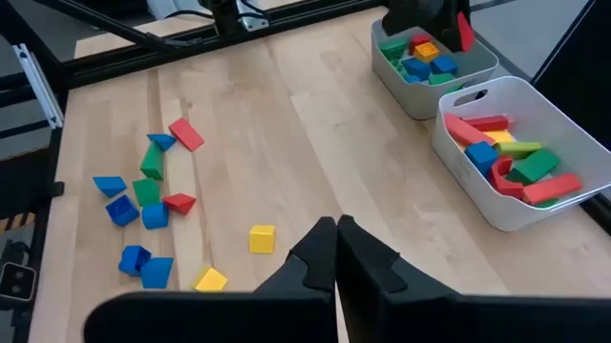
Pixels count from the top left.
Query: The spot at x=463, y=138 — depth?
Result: I'd say 0.434m.
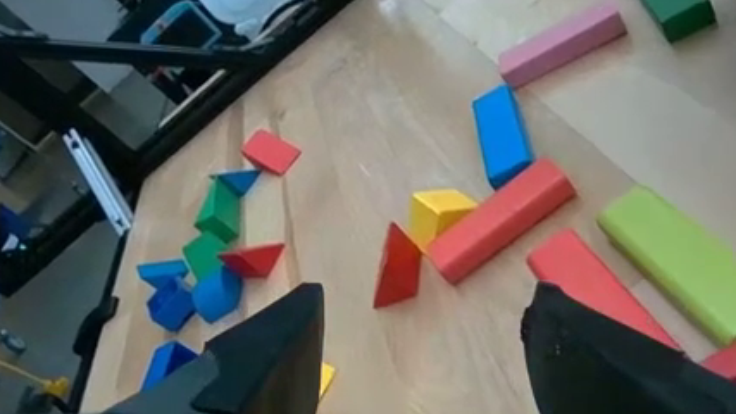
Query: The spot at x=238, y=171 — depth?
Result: I'd say 0.526m.
